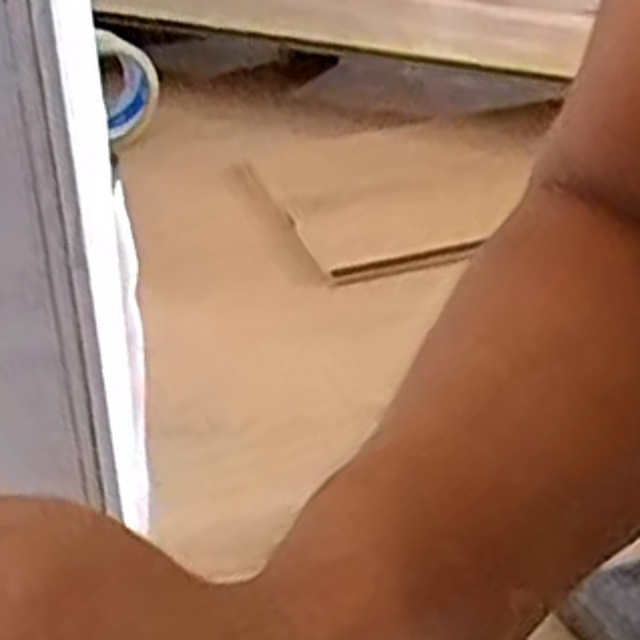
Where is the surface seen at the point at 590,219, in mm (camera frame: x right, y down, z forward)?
(84, -31, 378)

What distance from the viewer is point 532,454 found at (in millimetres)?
321

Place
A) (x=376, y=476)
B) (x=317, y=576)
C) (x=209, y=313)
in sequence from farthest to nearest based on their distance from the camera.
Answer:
(x=209, y=313) > (x=376, y=476) > (x=317, y=576)

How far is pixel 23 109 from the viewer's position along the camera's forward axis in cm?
36.3

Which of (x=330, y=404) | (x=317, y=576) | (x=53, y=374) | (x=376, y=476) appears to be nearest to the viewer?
(x=317, y=576)

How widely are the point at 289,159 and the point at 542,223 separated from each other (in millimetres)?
582

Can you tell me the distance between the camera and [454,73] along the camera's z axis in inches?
40.26

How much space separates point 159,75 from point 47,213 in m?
0.626

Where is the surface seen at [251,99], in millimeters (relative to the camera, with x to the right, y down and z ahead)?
(-60, -193, 1035)

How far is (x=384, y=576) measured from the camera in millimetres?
264

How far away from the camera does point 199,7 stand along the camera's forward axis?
1.210 meters

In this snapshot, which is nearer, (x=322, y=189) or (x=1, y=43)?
(x=1, y=43)

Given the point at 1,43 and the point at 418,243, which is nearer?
the point at 1,43

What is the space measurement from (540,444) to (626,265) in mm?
75

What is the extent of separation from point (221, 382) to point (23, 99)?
37.0 cm

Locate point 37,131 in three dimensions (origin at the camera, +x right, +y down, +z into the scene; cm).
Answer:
(-8.9, -5.9, 36.7)

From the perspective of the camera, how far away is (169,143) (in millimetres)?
968

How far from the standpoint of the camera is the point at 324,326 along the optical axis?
0.759 m

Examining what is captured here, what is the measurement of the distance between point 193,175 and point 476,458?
2.136 ft

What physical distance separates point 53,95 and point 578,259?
168 millimetres

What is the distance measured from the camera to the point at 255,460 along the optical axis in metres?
0.648

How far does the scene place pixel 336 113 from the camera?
39.98 inches

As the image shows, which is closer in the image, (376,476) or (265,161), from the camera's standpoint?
(376,476)
